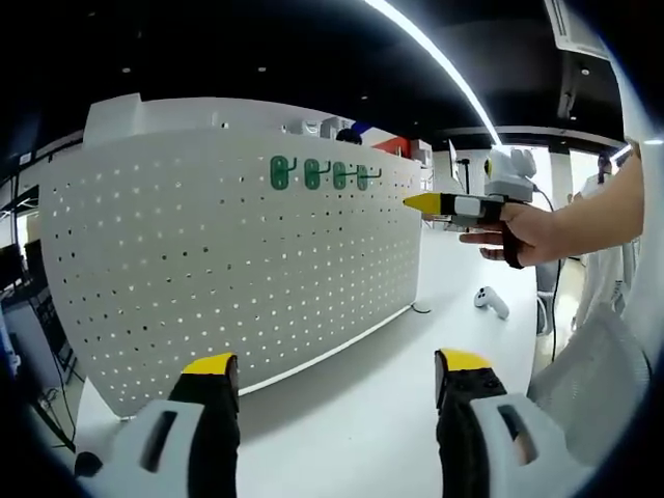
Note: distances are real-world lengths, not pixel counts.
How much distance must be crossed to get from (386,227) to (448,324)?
275 millimetres

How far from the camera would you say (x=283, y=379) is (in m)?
0.319

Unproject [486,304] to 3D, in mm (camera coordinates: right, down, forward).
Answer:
(414, 140, 487)

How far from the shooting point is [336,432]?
217 mm

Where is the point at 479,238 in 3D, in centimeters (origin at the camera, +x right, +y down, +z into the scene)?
(21.8, -2.3, 27.9)

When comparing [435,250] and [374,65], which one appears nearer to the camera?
[435,250]

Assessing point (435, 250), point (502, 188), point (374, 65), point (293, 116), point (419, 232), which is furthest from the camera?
point (293, 116)

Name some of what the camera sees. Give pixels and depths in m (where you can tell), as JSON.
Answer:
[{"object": "long strip light", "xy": [436, 57]}, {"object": "white perforated mounting plate", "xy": [239, 259], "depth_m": 0.252}]

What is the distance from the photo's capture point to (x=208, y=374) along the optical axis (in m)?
0.078

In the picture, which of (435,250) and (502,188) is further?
(435,250)

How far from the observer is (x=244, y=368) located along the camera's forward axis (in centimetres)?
27.3

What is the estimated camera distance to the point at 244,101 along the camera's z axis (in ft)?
7.130

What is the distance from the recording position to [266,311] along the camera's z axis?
0.287 metres

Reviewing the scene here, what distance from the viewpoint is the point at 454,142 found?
4.427 metres

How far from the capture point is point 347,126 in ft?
9.831

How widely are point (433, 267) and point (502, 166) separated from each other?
0.729 meters

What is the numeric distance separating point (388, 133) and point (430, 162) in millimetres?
1133

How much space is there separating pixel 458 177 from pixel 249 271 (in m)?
2.411
